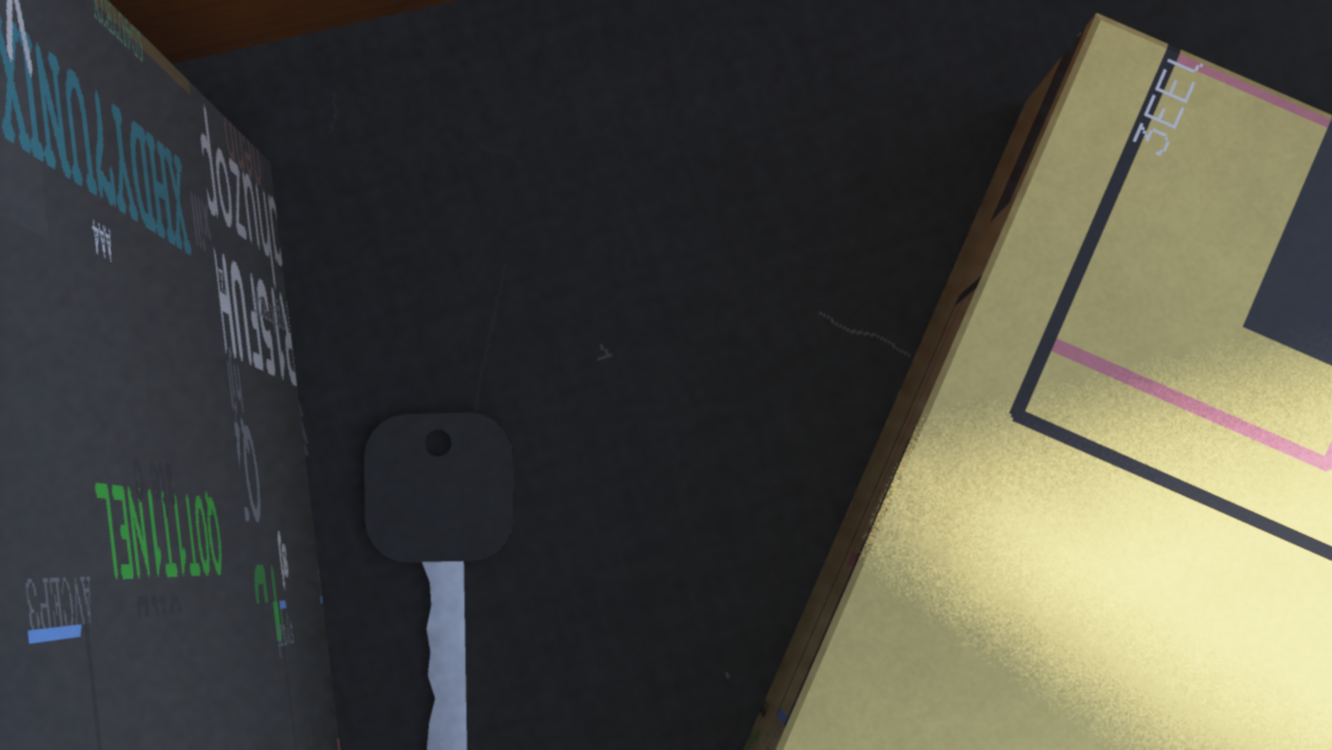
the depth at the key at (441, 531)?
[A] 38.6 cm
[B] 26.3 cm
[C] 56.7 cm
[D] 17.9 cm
[A]
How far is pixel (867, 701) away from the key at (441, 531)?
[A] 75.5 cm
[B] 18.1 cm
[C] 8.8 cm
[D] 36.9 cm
[C]
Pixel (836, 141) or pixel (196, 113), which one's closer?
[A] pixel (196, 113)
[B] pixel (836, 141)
[A]
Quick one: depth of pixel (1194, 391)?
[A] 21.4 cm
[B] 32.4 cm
[B]
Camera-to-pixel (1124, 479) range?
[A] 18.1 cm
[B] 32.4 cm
[B]
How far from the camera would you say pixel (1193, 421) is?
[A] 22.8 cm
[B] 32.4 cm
[B]
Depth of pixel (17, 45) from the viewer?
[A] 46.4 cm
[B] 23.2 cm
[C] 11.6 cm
[B]
